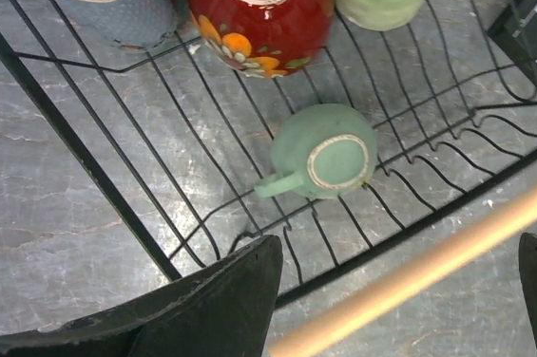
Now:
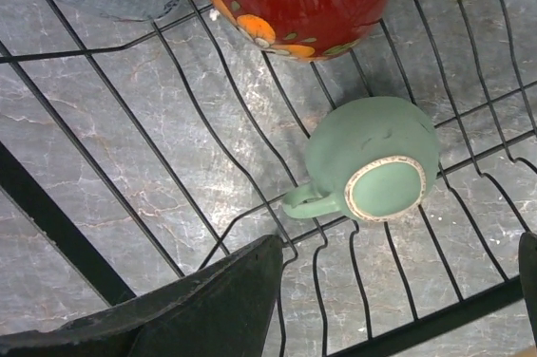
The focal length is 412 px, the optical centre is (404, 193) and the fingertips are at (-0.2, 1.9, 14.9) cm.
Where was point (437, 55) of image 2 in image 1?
[370, 75]
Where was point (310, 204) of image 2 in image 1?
[279, 181]
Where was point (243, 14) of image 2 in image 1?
[228, 33]
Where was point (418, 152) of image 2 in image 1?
[361, 133]
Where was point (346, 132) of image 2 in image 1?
[304, 125]
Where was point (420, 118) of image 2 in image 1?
[360, 115]
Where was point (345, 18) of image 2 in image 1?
[301, 40]
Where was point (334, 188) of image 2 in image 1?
[297, 166]
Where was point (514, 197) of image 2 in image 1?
[442, 170]
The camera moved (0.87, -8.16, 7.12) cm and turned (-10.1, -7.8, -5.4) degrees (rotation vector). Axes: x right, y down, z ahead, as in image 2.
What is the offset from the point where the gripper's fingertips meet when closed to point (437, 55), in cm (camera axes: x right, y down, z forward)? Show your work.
In image 1: (370, 75)
Lens distortion: small
Corrected for the turn = (370, 75) rotated by (10.1, 7.8, 5.4) degrees = (441, -9)
Disparity in y = -9 - 55 = -64 px
Pixels from centre = -9 - 193 = -202 px
Depth = (focal length * move down - pixels from centre * move ahead) / disparity = (412 * (-8.16) - (-202) * 7.12) / (-64) = (-3361.92 - (-1438.24)) / (-64) = -1923.68 / (-64) = 30.1 cm
Right of the camera = (x - centre x) * depth / focal length = (437 - 404) * 30.1 / 412 = 2.4 cm
Down from the camera = (y - centre y) * depth / focal length = (55 - 193) * 30.1 / 412 = -10.1 cm
From the fingertips = (right, down, depth) - fingertips = (2.4, -10.1, 30.1) - (-0.2, 1.9, 14.9) = (2.6, -12.0, 15.2) cm
If I closed now, would that point be between the fingertips? no
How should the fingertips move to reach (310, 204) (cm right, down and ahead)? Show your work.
In image 1: (279, 181)
Lens distortion: small
Corrected for the turn = (279, 181) rotated by (10.1, 7.8, 5.4) degrees = (341, 100)
Disparity in y = 100 - 204 = -104 px
Pixels from centre = 100 - 193 = -93 px
Depth = (focal length * move down - pixels from centre * move ahead) / disparity = (412 * (-8.16) - (-93) * 7.12) / (-104) = (-3361.92 - (-662.16)) / (-104) = -2699.76 / (-104) = 26.0 cm
Right of the camera = (x - centre x) * depth / focal length = (310 - 404) * 26.0 / 412 = -5.9 cm
Down from the camera = (y - centre y) * depth / focal length = (204 - 193) * 26.0 / 412 = 0.7 cm
From the fingertips = (right, down, depth) - fingertips = (-5.9, 0.7, 26.0) - (-0.2, 1.9, 14.9) = (-5.7, -1.2, 11.1) cm
If I closed now, would that point be between the fingertips? no
